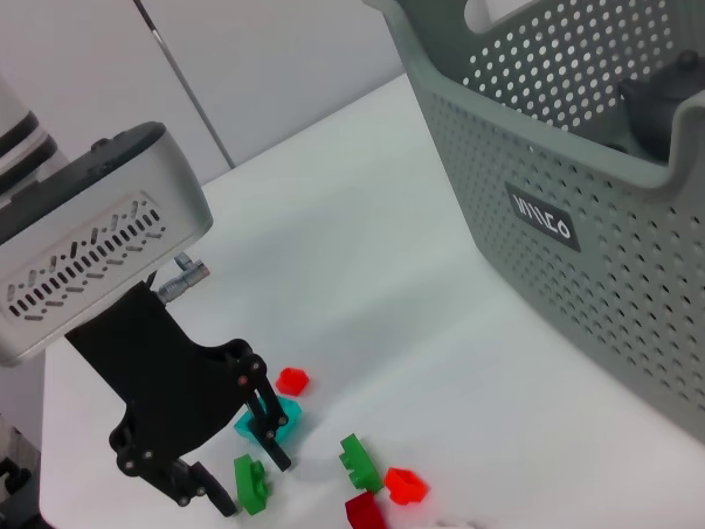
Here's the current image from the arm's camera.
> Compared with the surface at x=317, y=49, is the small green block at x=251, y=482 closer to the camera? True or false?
True
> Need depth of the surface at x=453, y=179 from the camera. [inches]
17.3 inches
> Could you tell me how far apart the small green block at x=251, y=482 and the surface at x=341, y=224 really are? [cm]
26.9 centimetres
